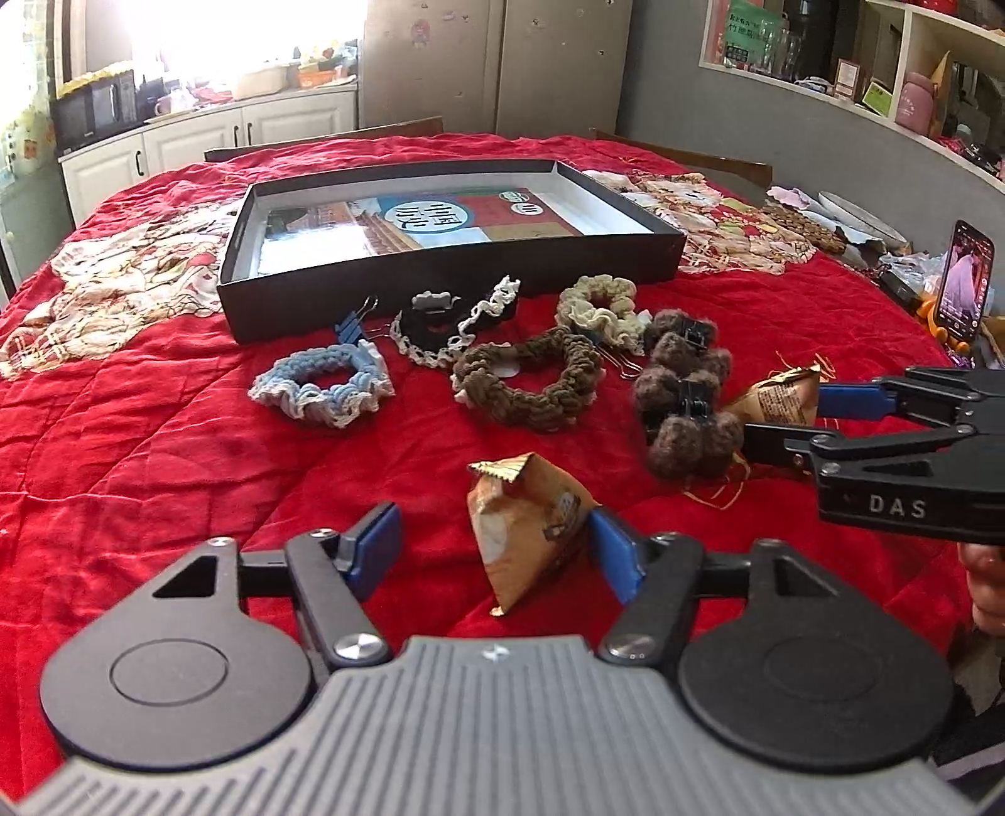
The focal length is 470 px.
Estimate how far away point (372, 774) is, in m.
0.036
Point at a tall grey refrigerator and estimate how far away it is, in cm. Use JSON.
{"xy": [539, 69], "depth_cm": 129.5}
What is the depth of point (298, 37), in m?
1.498
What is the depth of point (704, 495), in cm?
19.1
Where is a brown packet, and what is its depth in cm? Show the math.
Location: (528, 511)
Opposite edges: (477, 541), (597, 505)
Span in pixels = sqrt((597 - 477)^2 + (541 - 505)^2) = 125 px
Real span: about 3.8 cm
Depth = focal length * real span / span in pixels = 470 * 3.8 / 125 = 14.3 cm
